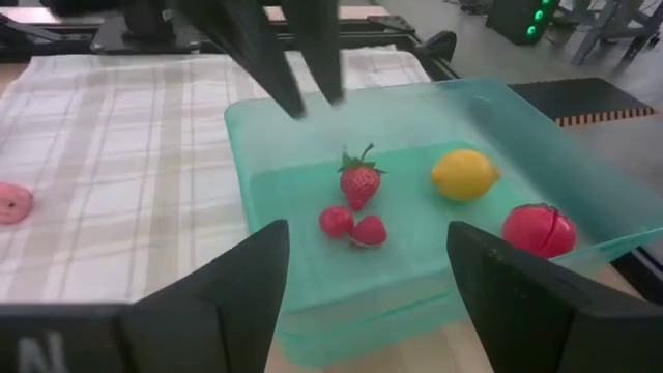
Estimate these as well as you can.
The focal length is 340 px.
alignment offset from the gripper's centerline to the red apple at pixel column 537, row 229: right 0.134 m, then down 0.055 m
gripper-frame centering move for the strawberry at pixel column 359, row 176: right 0.013 m, then down 0.032 m
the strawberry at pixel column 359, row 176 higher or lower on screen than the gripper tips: higher
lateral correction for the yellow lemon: right
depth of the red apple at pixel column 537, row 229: 0.233 m
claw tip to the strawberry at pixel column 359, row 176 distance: 0.158 m
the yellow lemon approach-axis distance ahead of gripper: 0.161 m
